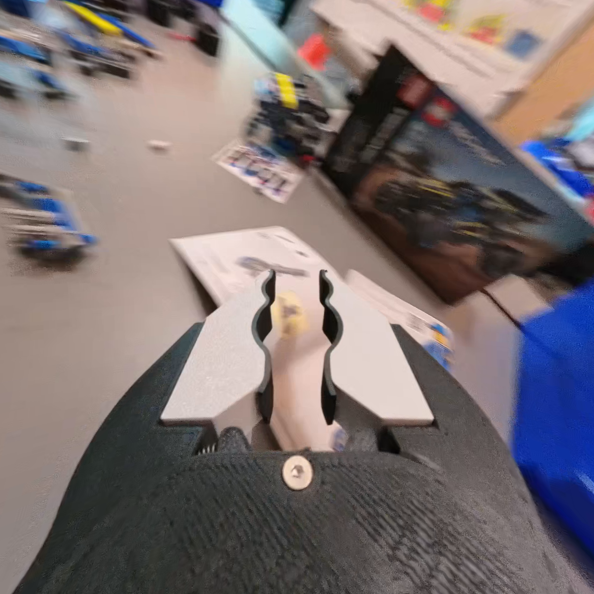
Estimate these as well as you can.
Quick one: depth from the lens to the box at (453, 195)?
That's 257 mm.

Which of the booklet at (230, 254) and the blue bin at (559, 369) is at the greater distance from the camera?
The blue bin is further away.

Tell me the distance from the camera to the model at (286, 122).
About 290 mm from the camera.

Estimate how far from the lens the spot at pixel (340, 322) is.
Roughly 94 mm.

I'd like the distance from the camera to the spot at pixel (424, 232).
Its depth is about 291 mm.

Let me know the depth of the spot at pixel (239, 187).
About 255 mm from the camera.

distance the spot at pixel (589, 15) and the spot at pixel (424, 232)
Roughly 262 mm.

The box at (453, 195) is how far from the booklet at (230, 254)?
That's roughly 231 mm.

